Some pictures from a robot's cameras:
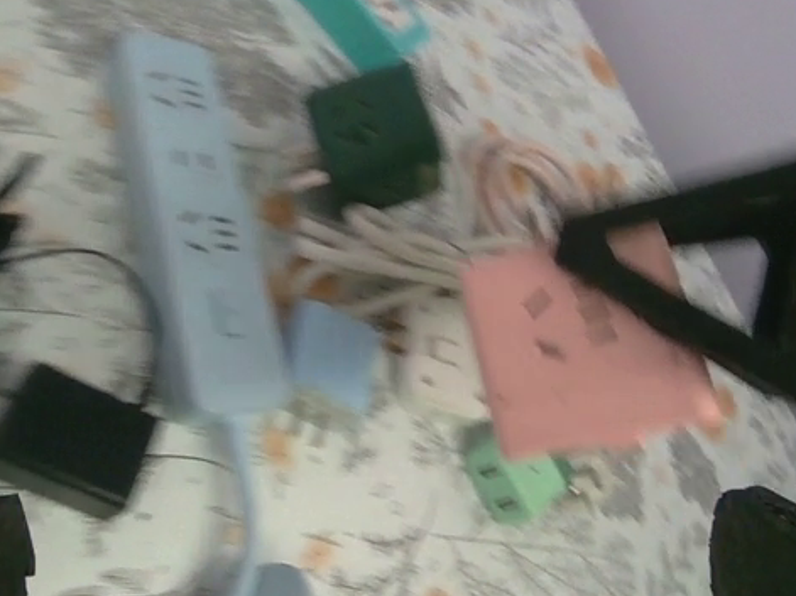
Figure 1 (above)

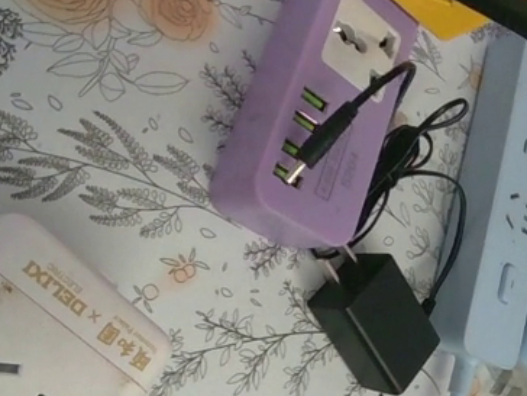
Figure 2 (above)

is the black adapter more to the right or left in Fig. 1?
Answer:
left
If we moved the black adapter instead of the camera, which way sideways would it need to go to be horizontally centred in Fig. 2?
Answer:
left
